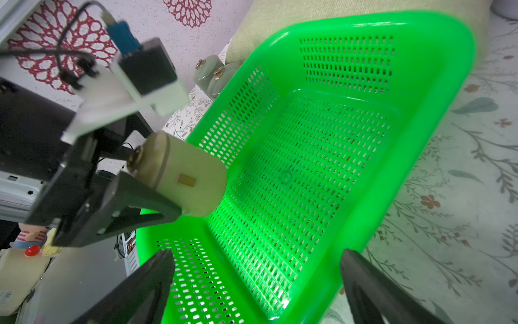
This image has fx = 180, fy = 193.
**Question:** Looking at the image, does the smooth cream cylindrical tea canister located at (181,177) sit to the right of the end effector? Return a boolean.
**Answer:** false

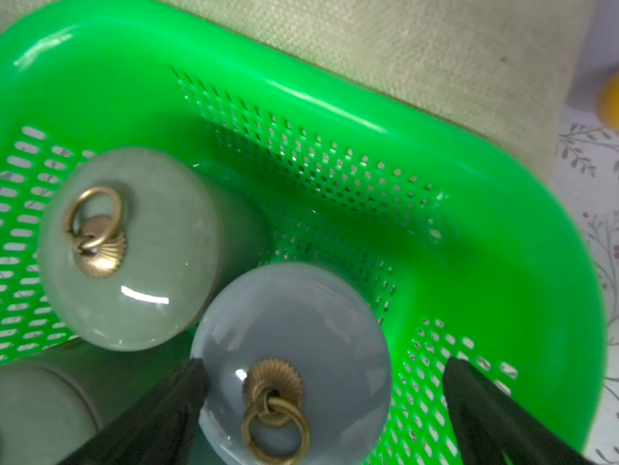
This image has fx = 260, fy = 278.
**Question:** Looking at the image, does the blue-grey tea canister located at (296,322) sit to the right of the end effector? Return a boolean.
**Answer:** false

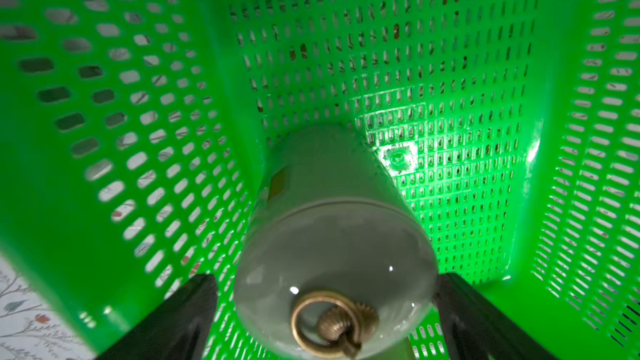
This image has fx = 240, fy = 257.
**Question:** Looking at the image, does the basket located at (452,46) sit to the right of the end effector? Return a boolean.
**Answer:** true

